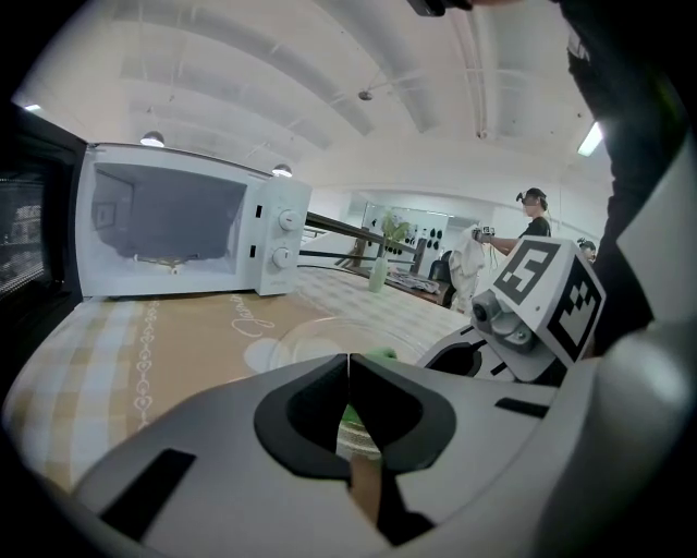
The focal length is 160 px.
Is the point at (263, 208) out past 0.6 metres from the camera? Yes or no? No.
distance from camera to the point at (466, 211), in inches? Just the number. 134.2
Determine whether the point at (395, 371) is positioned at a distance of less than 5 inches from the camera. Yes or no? Yes.
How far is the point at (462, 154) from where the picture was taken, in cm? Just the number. 223.7
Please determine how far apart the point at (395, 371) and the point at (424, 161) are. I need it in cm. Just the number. 375.4
